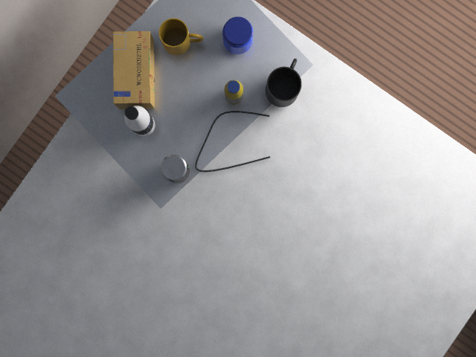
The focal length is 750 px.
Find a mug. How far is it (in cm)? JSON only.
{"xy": [176, 36], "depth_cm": 196.8}
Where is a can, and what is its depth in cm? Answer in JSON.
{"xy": [175, 169], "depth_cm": 183.1}
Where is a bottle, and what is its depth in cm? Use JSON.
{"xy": [233, 91], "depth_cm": 183.0}
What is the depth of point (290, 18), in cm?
273.9
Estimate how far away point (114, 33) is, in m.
1.876
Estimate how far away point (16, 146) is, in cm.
271.3
